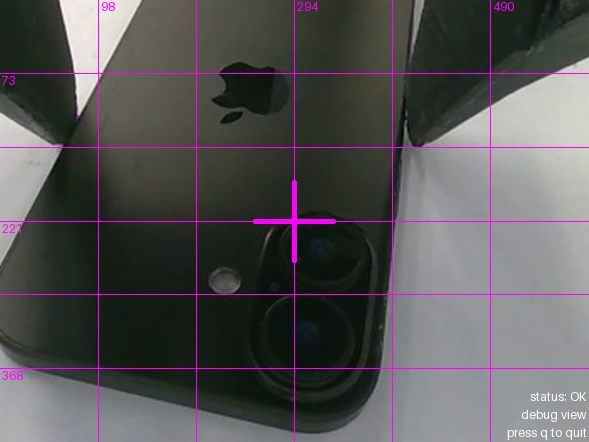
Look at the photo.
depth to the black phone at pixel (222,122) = 14.2 cm
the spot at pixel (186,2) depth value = 17.0 cm
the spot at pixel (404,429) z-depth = 11.2 cm
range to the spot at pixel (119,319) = 11.1 cm
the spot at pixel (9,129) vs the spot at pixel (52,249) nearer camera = the spot at pixel (52,249)
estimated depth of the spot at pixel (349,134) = 14.3 cm
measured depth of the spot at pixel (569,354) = 12.4 cm
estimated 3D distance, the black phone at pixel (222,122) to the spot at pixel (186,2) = 4.7 cm
